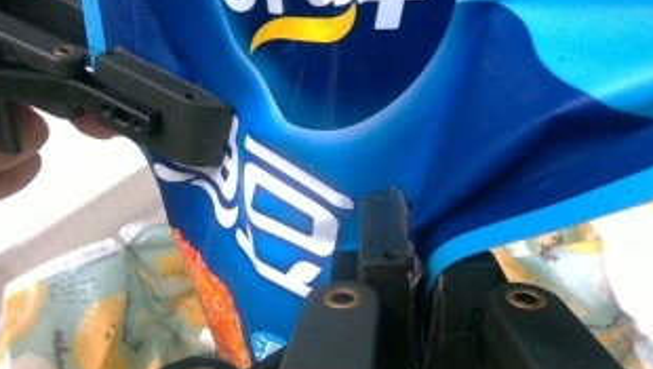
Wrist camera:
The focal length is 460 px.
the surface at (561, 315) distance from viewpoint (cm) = 6.4
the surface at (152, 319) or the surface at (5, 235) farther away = surface at (5, 235)
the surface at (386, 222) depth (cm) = 7.9
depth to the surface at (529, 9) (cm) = 7.4
